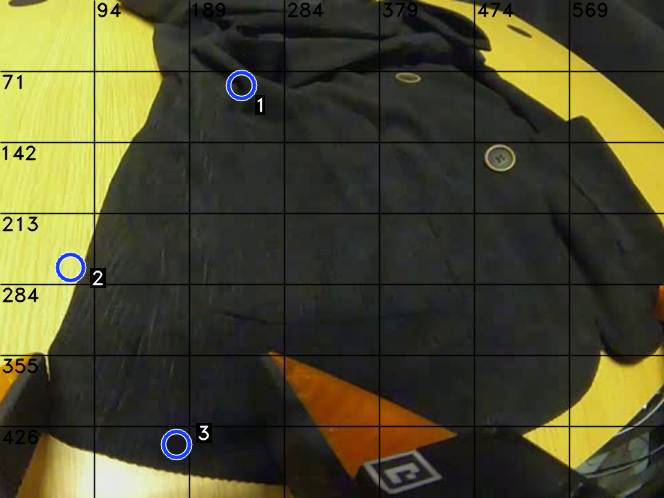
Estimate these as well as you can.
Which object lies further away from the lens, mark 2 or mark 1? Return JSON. {"answer": "mark 1"}
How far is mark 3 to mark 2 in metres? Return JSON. {"answer_m": 0.092}
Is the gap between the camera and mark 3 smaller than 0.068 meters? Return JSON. {"answer": false}
